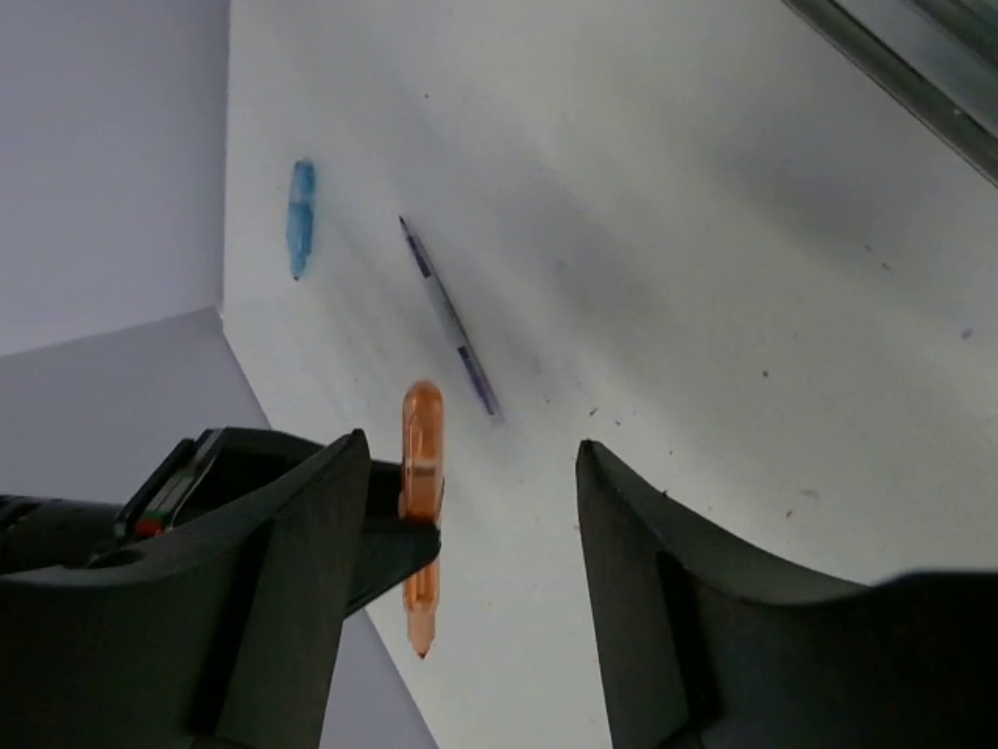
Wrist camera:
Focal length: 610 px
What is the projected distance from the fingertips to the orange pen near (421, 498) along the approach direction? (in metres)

About 0.012 m.

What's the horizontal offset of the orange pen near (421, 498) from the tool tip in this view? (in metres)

Something like 0.018 m to the left.

